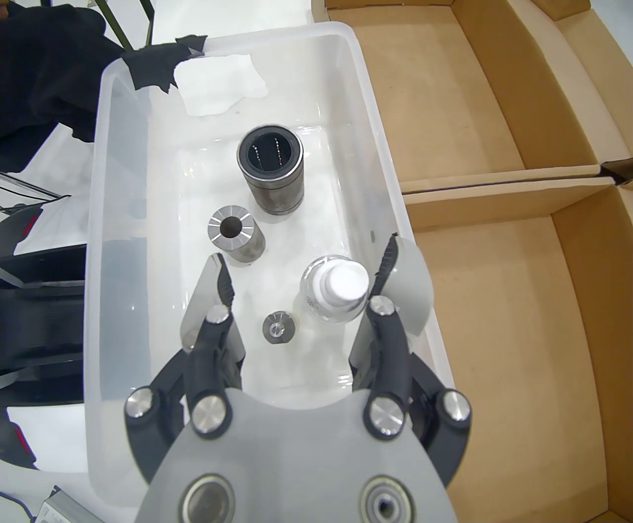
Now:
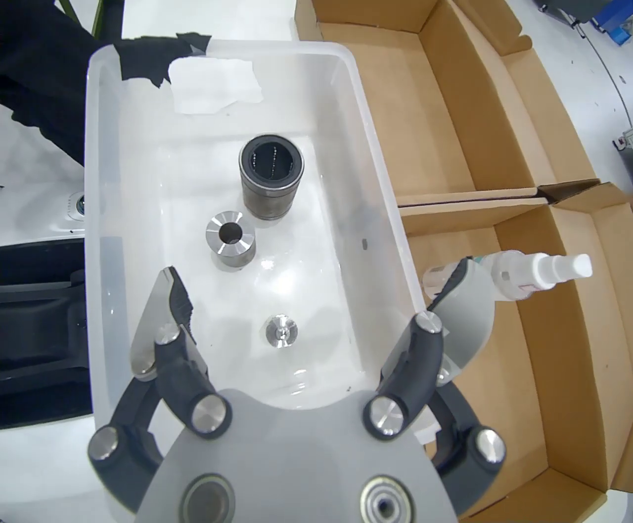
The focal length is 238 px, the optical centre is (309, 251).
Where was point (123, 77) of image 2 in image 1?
[136, 87]
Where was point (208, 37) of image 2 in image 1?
[204, 37]
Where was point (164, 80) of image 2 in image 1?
[170, 85]
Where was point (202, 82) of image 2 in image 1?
[206, 83]
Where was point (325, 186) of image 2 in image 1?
[339, 178]
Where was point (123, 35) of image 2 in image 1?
hidden
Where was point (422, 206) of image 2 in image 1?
[443, 191]
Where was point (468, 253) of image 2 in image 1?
[516, 247]
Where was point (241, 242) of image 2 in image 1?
[239, 236]
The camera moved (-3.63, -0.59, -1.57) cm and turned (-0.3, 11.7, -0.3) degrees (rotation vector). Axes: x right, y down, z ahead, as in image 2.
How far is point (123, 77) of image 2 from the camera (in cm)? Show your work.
In image 1: (136, 87)
Lens distortion: too large to triangulate
Depth ≈ 16.9 cm
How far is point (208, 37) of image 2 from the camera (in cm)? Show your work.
In image 1: (204, 37)
Lens distortion: too large to triangulate
Depth ≈ 16.3 cm
